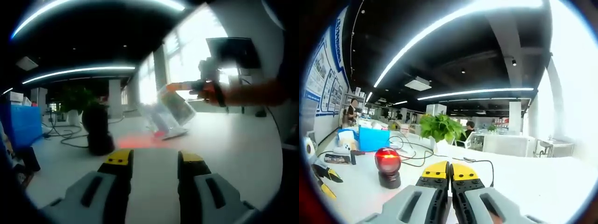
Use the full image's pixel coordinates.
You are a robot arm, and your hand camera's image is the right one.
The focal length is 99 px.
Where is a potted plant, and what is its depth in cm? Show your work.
Position in the image: (439, 127)
Edge pixels: (434, 115), (446, 142)
Apparent size = √((446 − 434)² + (142 − 115)²) = 30 px
Actual size ≈ 22.0 cm
Distance from the camera = focal length × actual size / apparent size = 99 × 22.0 / 30 = 72.6 cm
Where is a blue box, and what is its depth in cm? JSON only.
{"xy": [373, 138], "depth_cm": 43.8}
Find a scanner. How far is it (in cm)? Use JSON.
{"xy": [387, 165], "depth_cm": 21.8}
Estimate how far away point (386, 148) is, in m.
0.242
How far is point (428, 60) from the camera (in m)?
2.602
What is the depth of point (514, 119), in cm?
440.0
